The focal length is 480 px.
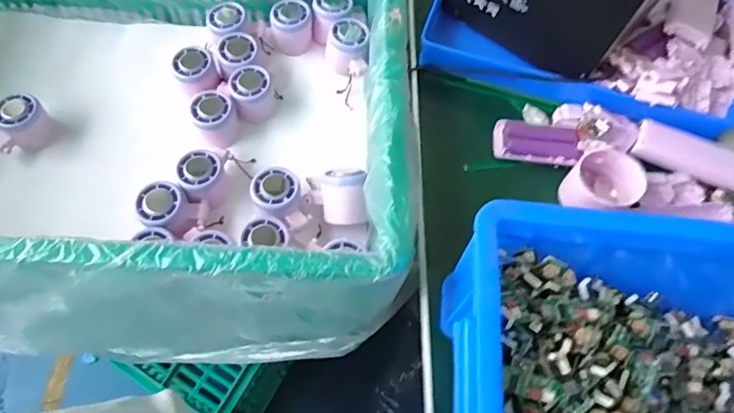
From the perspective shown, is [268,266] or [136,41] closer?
[268,266]

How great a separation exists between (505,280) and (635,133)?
27.2 cm

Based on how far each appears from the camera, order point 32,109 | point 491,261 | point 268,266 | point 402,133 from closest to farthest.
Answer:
1. point 491,261
2. point 268,266
3. point 402,133
4. point 32,109

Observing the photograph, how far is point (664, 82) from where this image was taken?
1.594ft

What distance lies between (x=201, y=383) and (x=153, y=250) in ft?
1.34

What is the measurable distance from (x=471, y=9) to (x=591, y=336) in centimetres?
37.8

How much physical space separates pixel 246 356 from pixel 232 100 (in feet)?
1.02

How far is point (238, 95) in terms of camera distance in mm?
585

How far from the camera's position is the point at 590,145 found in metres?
0.49

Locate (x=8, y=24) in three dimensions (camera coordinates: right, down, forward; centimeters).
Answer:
(-52.3, -26.6, 63.6)

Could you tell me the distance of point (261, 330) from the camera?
0.55 meters

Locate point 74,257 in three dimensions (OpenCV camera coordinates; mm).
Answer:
(-227, 40, 349)

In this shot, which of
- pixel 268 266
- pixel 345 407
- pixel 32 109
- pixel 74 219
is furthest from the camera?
pixel 345 407

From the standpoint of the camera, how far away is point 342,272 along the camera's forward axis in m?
0.37

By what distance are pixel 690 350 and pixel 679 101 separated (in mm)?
241

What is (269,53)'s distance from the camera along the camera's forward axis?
2.197ft

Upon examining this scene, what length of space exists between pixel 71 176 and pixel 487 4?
0.58 meters

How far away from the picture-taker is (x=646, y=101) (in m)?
0.50

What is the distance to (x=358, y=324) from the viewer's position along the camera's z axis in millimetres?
498

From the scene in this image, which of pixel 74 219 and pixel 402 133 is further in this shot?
pixel 74 219

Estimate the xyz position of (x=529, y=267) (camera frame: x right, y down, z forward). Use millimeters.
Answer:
(111, 42, 358)

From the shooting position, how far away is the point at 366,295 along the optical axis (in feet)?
1.37

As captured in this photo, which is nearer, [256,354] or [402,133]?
[402,133]
